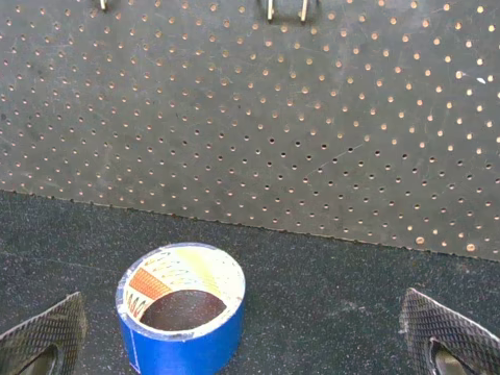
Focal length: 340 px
the tape roll left or right of hand - left
tool tip to the tape roll along axis - 14.3cm
